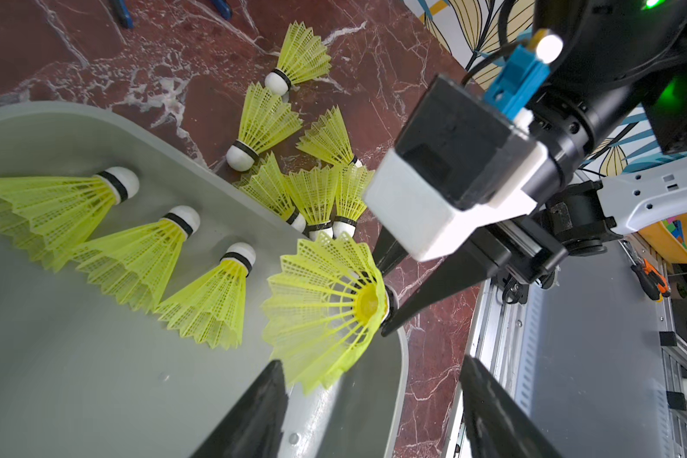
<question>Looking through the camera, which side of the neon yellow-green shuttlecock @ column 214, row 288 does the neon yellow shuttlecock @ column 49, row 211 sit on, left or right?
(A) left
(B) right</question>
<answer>(A) left</answer>
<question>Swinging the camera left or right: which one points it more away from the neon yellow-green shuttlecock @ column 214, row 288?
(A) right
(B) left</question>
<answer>(A) right</answer>
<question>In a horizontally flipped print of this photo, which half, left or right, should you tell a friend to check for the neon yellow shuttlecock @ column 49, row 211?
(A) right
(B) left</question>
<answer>(A) right</answer>
